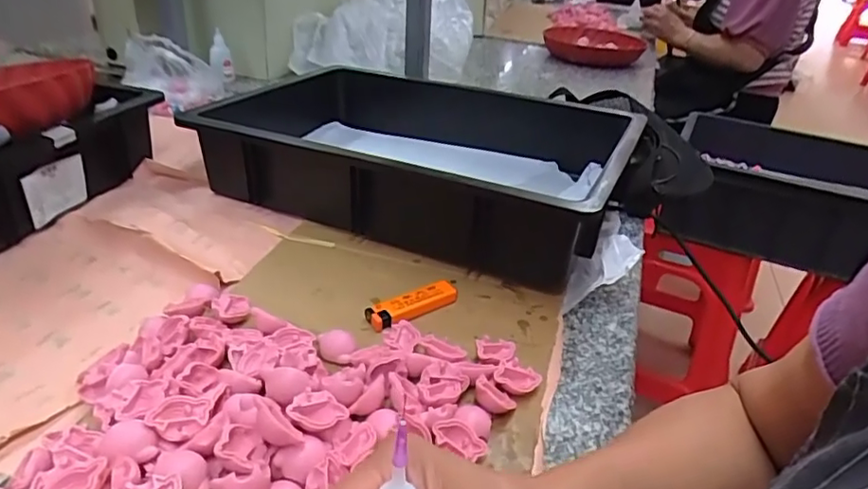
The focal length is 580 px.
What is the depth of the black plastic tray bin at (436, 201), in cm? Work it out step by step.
Opposite edges: (175, 116), (610, 195)
Physical span ≈ 49.8 cm
Span in pixels = √((610 − 175)² + (195 − 116)²) = 442 px
Depth = focal length × physical span / span in pixels = 580 × 49.8 / 442 = 65.3 cm
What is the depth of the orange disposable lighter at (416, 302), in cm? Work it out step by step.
Opposite edges: (367, 321), (456, 288)
Physical span ≈ 7.9 cm
Span in pixels = √((456 − 367)² + (321 − 288)²) = 95 px
Depth = focal length × physical span / span in pixels = 580 × 7.9 / 95 = 48.2 cm
